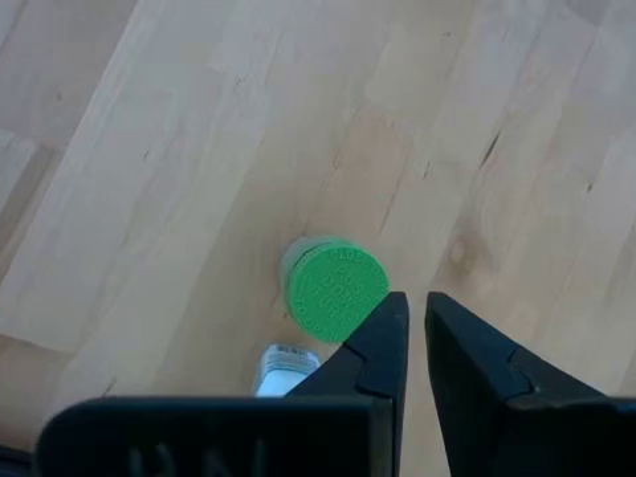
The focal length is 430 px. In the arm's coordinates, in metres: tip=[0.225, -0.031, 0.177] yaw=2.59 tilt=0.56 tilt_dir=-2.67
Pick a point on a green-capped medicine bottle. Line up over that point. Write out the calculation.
Green-capped medicine bottle: at (338, 290)
Going straight down, the gripper lands at: (340, 309)
Offset right in the image ≈ 0.000 m
Offset up in the image ≈ 0.008 m
Image right, in the arm's axes = (cos(yaw), sin(yaw)) = (cos(2.59), sin(2.59)) = (-0.852, 0.524)
Image up, in the arm's axes = (-sin(yaw), cos(yaw)) = (-0.524, -0.852)
Move = offset right × image right + offset up × image up = 0.000 × (-0.852, 0.524) + 0.008 × (-0.524, -0.852) = (-0.004, -0.007) m
Target = tip + move = (0.225, -0.031) + (-0.004, -0.007) = (0.221, -0.038) m
Distance to move = √((-0.004)² + (-0.007)²) = 0.008 m
Lined up before the move (within 0.02 m)? 0.008 < 0.02, so yes
